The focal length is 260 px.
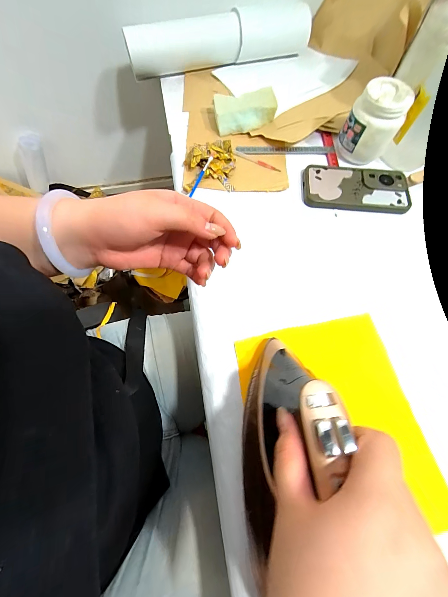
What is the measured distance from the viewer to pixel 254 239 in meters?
0.433

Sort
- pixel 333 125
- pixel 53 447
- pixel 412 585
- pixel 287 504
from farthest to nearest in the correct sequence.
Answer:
pixel 333 125
pixel 53 447
pixel 287 504
pixel 412 585

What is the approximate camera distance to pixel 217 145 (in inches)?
16.86

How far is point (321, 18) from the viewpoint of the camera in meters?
0.533

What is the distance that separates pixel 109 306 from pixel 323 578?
517mm

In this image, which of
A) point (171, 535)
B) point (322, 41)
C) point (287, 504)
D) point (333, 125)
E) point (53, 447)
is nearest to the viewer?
point (287, 504)

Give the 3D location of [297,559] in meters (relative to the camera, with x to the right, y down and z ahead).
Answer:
(0.036, 0.128, 0.126)

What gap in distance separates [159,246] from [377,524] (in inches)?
10.27

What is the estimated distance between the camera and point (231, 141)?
1.396 ft

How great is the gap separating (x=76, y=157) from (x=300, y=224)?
0.713 metres

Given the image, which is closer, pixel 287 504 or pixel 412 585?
pixel 412 585

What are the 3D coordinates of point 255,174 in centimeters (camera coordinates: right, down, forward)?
(5.2, -20.6, 42.5)

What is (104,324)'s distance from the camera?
1.690 ft

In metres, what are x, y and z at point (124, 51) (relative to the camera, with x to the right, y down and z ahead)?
(-0.201, -0.503, 0.522)

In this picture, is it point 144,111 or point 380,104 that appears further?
point 144,111

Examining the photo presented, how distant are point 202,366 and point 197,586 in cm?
29.0

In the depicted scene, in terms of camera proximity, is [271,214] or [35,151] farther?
[35,151]

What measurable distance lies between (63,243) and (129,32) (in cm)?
47.4

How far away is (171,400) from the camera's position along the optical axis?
1.446 ft

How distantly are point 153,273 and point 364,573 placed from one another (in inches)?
31.27

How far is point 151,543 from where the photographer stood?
1.135 feet

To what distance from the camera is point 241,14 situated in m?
0.476

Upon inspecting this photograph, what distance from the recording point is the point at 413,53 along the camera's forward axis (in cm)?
38.9
